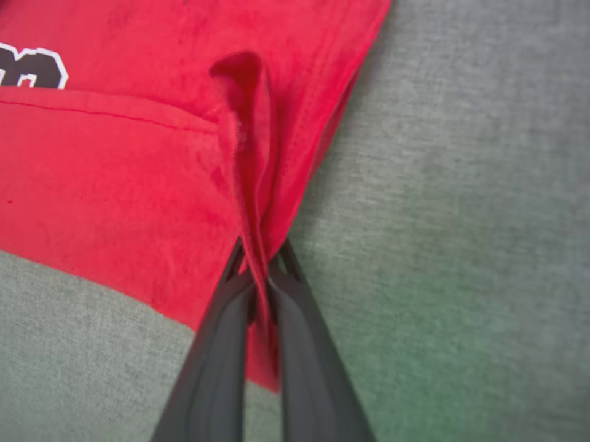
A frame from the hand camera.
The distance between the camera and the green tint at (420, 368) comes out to 99 millimeters.
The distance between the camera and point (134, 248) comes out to 118 millimeters.
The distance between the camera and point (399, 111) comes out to 103 millimeters.
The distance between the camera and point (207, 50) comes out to 117 millimeters.
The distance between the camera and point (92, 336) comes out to 124 millimeters.
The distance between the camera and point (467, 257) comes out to 97 millimeters.
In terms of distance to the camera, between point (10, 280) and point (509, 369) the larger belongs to point (10, 280).
